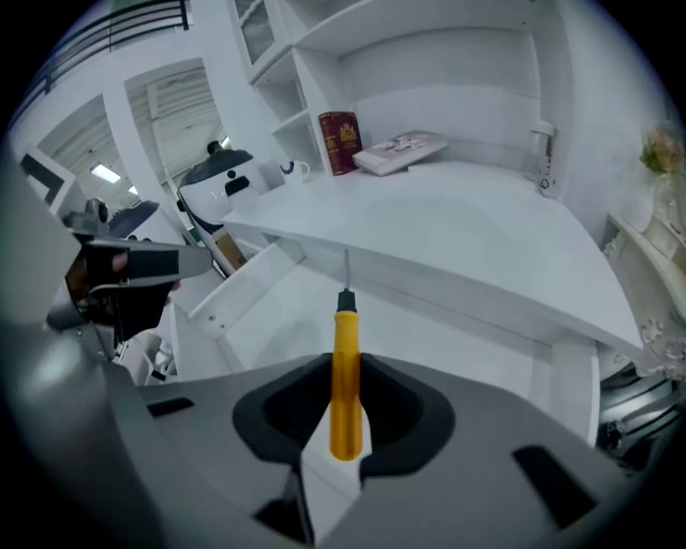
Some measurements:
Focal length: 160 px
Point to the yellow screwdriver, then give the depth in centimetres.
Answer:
<345, 413>, 8.5 cm
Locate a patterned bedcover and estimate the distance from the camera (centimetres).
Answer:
I don't see a patterned bedcover.
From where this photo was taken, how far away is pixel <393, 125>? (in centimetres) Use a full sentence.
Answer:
The distance between the camera and pixel <393, 125> comes out to 49.4 cm.
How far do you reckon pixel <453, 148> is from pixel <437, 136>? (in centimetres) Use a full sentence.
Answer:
The distance separating pixel <453, 148> and pixel <437, 136> is roughly 9.9 cm.
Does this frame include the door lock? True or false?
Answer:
false
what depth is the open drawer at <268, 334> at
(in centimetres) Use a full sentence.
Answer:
From the lens, the open drawer at <268, 334> is about 27.4 cm away.
